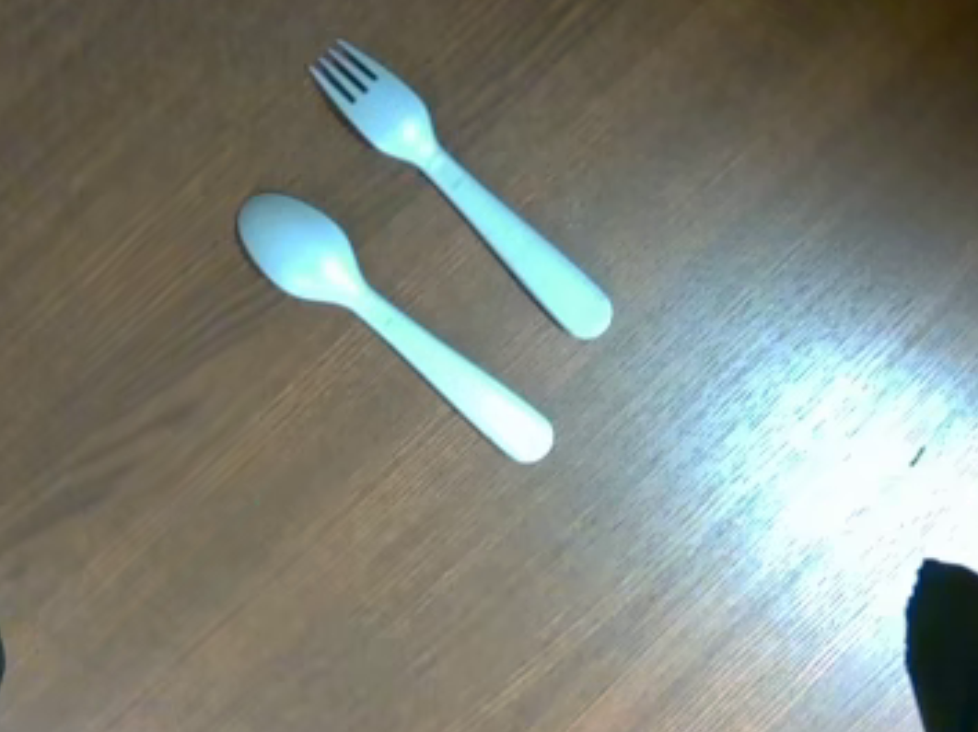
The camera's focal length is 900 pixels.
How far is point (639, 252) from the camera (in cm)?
37.9
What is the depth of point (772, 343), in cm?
39.0
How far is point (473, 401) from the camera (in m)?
0.373
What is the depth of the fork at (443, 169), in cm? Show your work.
Physical size ≈ 16.0 cm
Endpoints: (326, 52), (603, 329)
Size in the image = √((603 - 326)² + (329 - 52)²) = 392 px
Distance = focal length × physical size / size in the image = 900 × 16.0 / 392 = 36.7 cm
